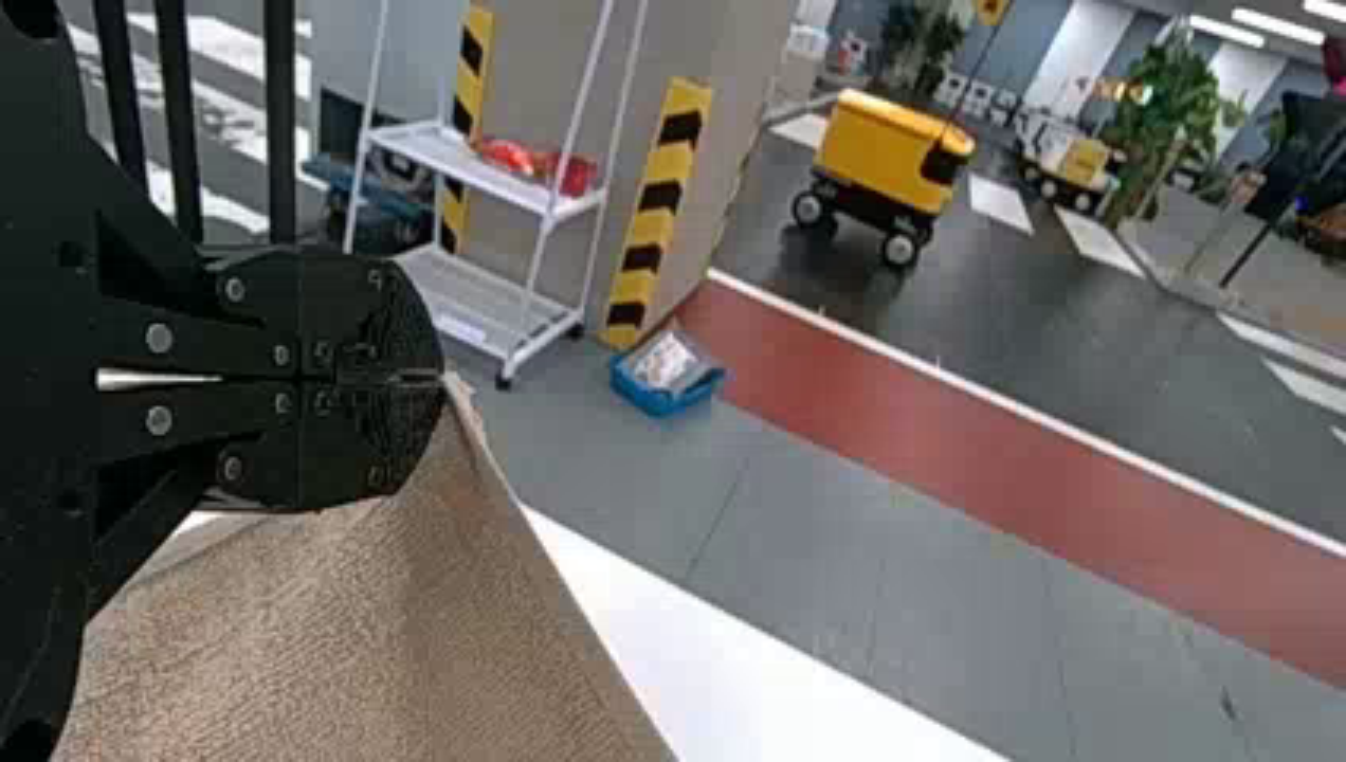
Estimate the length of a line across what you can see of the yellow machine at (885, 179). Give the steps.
Real span: about 70.3 cm
Endpoints: (820, 151), (945, 206)
Apparent span = sqrt((945 - 820)^2 + (206 - 151)^2) = 137 px
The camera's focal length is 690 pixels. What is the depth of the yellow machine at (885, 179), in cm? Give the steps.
Depth = focal length * real span / apparent span = 690 * 70.3 / 137 = 354.1 cm
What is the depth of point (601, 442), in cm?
173.8
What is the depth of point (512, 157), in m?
1.736
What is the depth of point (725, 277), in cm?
291.7
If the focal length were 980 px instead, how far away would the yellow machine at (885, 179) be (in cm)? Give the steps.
Depth = focal length * real span / apparent span = 980 * 70.3 / 137 = 502.9 cm
